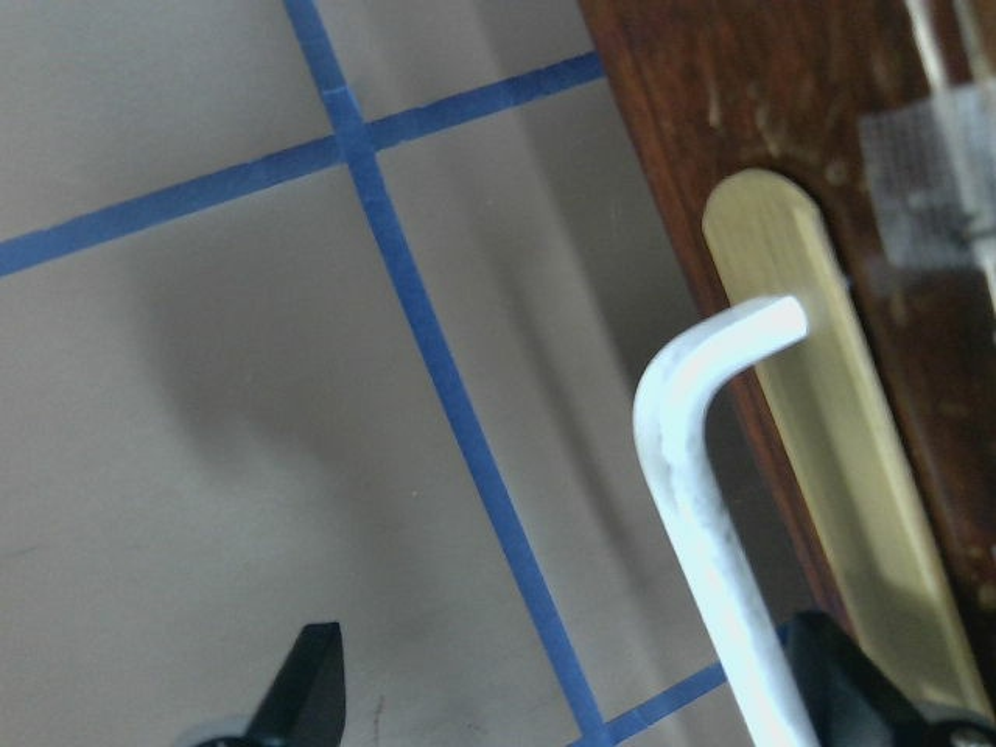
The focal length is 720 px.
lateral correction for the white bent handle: right
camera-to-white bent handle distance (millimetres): 136
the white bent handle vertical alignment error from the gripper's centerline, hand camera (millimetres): 60 up
